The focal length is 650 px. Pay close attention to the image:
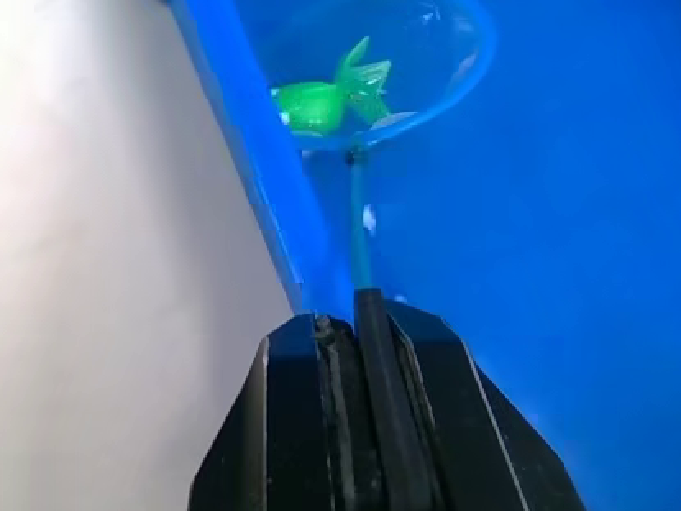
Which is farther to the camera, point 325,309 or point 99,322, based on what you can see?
point 99,322

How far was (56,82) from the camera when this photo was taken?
0.726 feet

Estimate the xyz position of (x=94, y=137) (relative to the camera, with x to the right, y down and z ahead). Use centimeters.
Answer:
(-8.3, -4.0, 21.4)

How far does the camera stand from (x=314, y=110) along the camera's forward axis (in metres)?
0.180

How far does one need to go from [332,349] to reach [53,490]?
5.22 inches

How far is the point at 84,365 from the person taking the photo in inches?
7.27

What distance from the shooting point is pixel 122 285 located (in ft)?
0.638

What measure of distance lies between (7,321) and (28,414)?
30 millimetres

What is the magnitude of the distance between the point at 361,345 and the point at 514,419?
0.020m

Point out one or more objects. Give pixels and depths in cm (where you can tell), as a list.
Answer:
- thin dark handle (361,229)
- tiny green plastic fish (322,101): 18.0 cm

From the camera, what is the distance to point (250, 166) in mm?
111

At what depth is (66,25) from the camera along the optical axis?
0.230 meters

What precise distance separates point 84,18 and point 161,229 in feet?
0.294

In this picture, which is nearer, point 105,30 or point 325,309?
point 325,309

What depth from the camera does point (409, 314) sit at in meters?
0.082

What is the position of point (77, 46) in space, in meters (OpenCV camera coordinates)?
(-0.093, -0.074, 0.227)

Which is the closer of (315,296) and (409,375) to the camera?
(409,375)

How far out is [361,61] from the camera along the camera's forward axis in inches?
7.40
